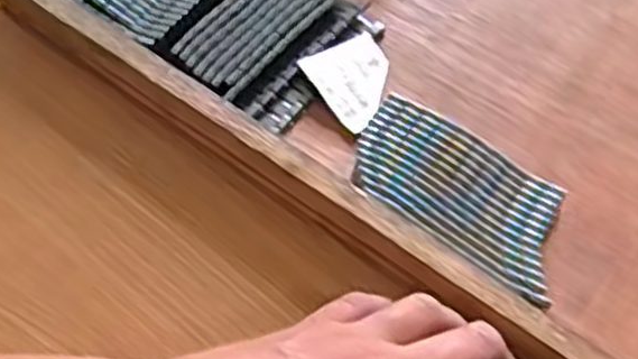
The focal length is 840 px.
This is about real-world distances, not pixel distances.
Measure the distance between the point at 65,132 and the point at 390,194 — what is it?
14.3 centimetres

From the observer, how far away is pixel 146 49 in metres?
0.358

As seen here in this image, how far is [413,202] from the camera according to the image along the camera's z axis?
1.097 feet

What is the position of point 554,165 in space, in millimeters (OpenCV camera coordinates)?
(100, -6, 361)

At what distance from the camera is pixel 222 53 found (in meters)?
0.363

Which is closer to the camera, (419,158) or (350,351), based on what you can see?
(350,351)

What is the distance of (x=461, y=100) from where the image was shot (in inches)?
14.74

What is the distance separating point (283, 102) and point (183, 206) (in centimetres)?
6.3

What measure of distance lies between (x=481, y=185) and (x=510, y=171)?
0.014 meters

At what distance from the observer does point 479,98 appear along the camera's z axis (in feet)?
1.235

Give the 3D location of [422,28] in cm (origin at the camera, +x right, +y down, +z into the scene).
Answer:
(4.8, -7.0, 39.1)

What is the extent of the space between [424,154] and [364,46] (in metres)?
0.067

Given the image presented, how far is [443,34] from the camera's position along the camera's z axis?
15.41 inches

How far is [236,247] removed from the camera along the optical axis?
35.0 cm

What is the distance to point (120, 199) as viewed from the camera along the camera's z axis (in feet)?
1.154

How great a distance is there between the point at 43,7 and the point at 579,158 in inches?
9.48

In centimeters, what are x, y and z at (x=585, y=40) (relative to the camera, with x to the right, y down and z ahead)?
(12.3, -6.4, 39.3)

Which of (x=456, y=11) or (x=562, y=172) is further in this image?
(x=456, y=11)

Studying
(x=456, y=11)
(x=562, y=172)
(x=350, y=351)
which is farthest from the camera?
(x=456, y=11)

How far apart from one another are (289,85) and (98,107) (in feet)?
0.275

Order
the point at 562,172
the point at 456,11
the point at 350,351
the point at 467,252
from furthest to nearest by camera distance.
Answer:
1. the point at 456,11
2. the point at 562,172
3. the point at 467,252
4. the point at 350,351

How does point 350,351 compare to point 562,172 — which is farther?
point 562,172

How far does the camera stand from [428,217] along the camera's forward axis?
0.333 m
